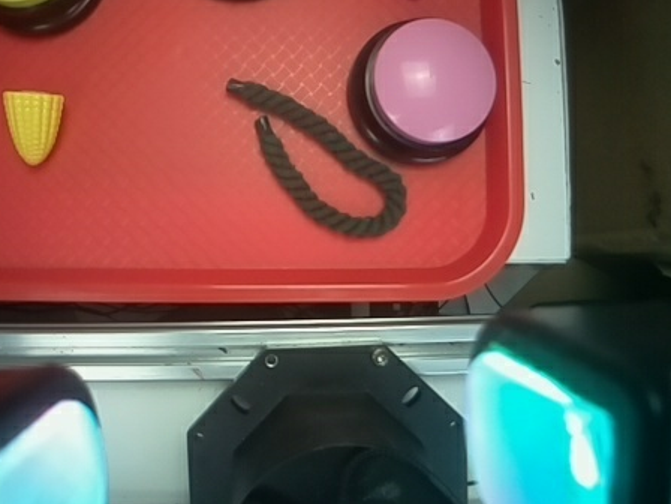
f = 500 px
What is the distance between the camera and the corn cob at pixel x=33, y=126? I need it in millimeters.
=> 264
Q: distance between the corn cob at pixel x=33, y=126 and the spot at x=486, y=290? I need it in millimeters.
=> 295
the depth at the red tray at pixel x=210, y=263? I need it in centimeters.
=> 29.8
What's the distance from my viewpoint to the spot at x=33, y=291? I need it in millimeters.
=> 275
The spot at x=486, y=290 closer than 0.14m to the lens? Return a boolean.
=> False
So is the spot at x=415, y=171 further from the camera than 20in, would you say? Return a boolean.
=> False
